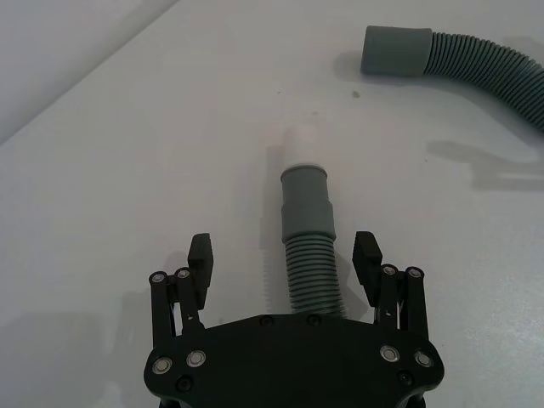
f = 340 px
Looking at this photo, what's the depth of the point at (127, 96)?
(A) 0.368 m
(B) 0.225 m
B
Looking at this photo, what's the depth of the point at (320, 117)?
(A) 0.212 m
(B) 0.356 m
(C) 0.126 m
A
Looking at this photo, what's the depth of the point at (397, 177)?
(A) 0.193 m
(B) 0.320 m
A
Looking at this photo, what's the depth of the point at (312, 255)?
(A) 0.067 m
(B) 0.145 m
B
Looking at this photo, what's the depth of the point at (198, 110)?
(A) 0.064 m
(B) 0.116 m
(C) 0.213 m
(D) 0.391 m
C
